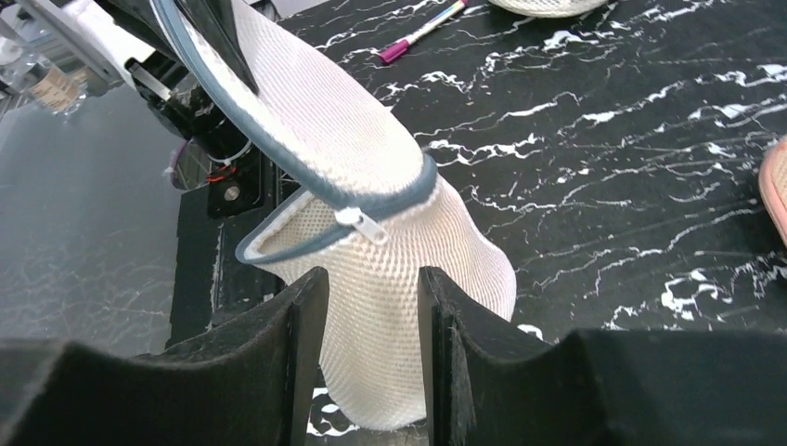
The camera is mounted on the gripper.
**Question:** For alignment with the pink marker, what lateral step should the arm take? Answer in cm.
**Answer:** Right: 2.4 cm

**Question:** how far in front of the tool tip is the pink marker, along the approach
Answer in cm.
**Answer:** 42.4 cm

